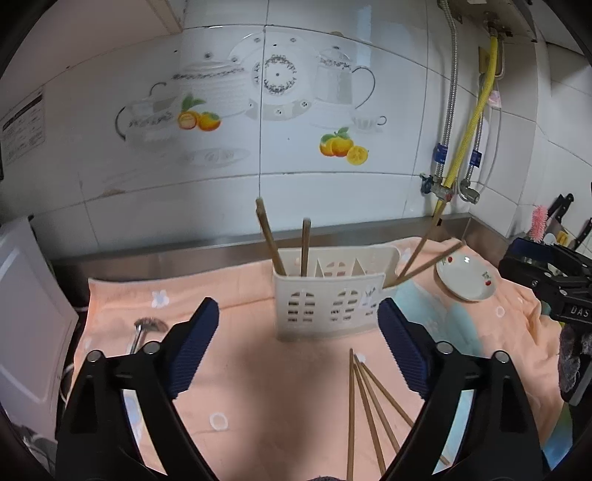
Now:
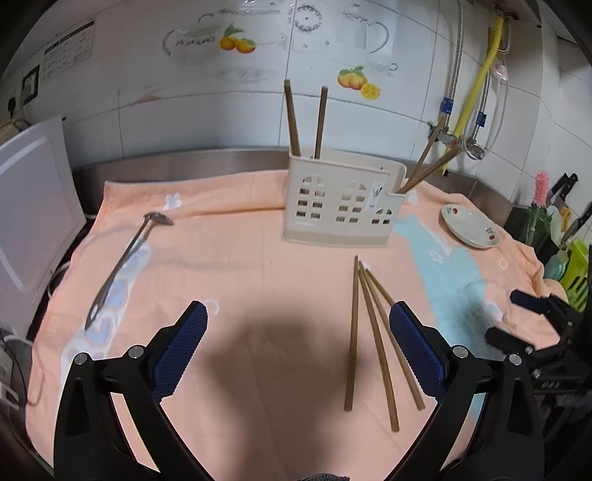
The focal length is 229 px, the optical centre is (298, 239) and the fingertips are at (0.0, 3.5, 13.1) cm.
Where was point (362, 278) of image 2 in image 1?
[357, 373]
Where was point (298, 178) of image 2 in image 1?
[286, 294]
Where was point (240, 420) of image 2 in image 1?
out of view
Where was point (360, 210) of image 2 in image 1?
[353, 309]
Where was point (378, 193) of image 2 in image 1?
[371, 293]
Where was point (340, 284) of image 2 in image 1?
[336, 383]
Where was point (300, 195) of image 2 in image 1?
[289, 307]
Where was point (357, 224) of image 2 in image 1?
[351, 320]
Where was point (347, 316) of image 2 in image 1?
[344, 416]
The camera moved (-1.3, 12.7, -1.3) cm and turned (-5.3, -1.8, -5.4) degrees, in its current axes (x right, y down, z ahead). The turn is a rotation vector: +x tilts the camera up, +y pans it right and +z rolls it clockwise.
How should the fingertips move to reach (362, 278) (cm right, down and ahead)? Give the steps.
Match in image 1: (357, 373)
Lens distortion: too large to triangulate
Depth ≈ 32.3 cm
Right of the camera ≈ 9.4 cm
Down from the camera ≈ 5.8 cm
From the fingertips = (right, down, depth) - fingertips = (9.4, 5.8, 32.3) - (0.0, 3.5, 13.1) = (9.4, 2.3, 19.2) cm
Is that point where the fingertips would close? no
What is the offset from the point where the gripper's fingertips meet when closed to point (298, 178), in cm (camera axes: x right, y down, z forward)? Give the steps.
Match in image 1: (286, 294)
Lens distortion: small
Corrected for the turn = (286, 294) rotated by (5.3, 1.8, 5.4) degrees = (289, 271)
Parallax in y = 271 - 178 = 93 px
Pixels from centre = 271 - 239 = 32 px
Depth = (focal length × move down - pixels from centre × move ahead) / parallax = (229 × 12.7 - 32 × (-1.3)) / 93 = (2908.3 - (-41.6)) / 93 = 2949.9 / 93 = 31.7 cm
Right of the camera ≈ 0.0 cm
Down from the camera ≈ -8.6 cm
From the fingertips = (right, down, depth) - fingertips = (0.0, -8.6, 31.7) - (0.0, 3.5, 13.1) = (0.0, -12.1, 18.6) cm
Is that point where the fingertips would close? no
